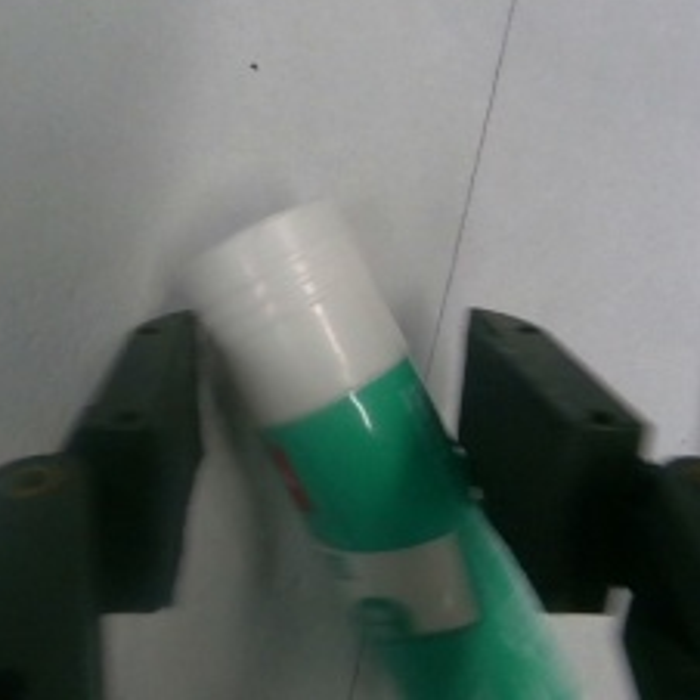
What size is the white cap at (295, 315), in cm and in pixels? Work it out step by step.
True span ≈ 2.5 cm
Edge pixels: (250, 231), (340, 397)
Span in the image = sqrt((340 - 250)^2 + (397 - 231)^2) = 189 px
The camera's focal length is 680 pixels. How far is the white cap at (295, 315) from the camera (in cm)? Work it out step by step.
Depth = focal length * true span / span in the image = 680 * 2.5 / 189 = 9.0 cm
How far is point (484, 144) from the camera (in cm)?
12.2
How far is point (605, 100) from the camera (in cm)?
12.7
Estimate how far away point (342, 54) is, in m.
0.118
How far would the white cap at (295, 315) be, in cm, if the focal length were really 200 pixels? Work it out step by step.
Depth = focal length * true span / span in the image = 200 * 2.5 / 189 = 2.6 cm
